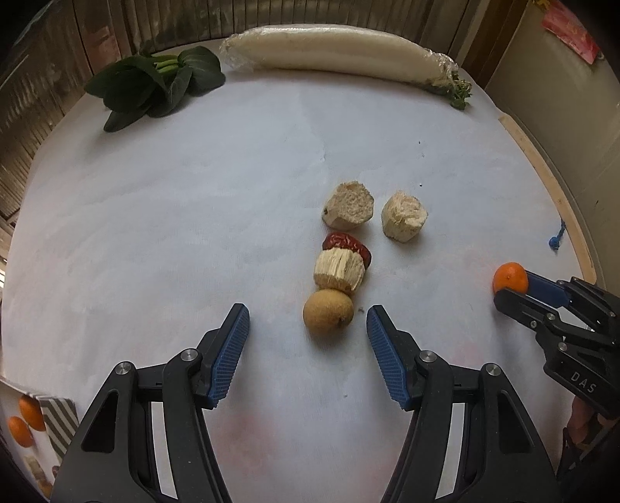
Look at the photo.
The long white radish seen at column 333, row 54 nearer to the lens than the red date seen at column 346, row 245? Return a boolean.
False

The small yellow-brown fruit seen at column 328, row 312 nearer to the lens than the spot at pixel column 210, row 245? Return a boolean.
True

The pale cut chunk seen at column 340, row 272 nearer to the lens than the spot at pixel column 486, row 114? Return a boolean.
True

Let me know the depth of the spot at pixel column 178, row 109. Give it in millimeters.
191 mm.

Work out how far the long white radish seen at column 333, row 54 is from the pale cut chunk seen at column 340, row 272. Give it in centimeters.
25.7 cm.

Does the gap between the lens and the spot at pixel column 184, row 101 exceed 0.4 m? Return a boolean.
False

